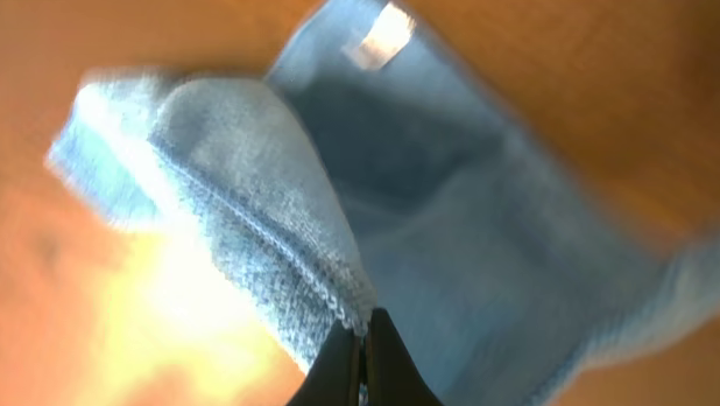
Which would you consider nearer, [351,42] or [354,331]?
[354,331]

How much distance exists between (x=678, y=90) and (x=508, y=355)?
0.186 meters

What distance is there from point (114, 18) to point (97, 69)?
0.037 m

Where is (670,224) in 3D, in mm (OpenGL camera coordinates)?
(184, -13, -224)

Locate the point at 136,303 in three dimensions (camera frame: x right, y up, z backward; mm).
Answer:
(-164, -74, -274)

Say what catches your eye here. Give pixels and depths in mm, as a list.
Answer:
- tag [383,34]: 231 mm
- cloth [475,235]: 239 mm

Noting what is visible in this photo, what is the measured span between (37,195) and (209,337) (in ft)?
0.542

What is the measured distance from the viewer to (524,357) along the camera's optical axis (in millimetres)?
243

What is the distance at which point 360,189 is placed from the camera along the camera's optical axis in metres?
0.242

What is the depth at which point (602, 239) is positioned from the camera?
9.05 inches

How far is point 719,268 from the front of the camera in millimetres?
223

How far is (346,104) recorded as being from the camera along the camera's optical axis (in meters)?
0.238

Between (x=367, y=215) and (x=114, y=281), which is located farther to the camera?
(x=114, y=281)

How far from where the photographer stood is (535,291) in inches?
9.40

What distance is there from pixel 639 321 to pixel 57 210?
0.401 metres

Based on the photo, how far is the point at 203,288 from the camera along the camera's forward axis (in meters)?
0.265

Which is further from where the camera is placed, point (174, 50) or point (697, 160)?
point (174, 50)

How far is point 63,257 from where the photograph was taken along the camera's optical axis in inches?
10.92
